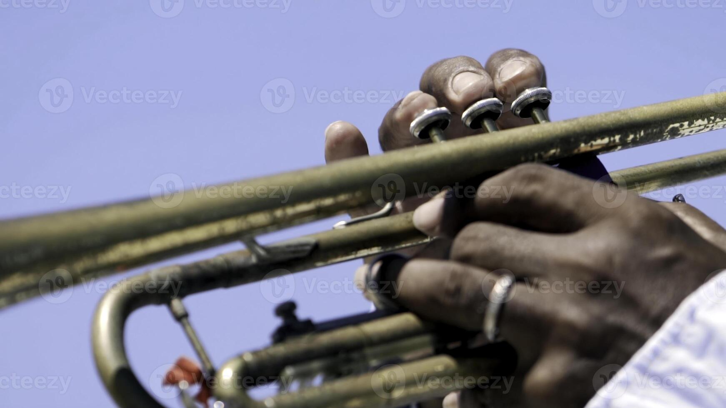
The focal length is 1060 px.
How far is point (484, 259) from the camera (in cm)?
34.1
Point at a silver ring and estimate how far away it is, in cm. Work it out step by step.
Pixel: (496, 306)
Edges: (487, 339), (505, 274)
Span in the image = √((505 - 487)² + (339 - 274)²) = 67 px
True span ≈ 2.1 cm
Distance = focal length · true span / span in the image = 1060 · 2.1 / 67 = 33.2 cm
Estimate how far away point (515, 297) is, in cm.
33.0
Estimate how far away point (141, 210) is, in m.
0.330
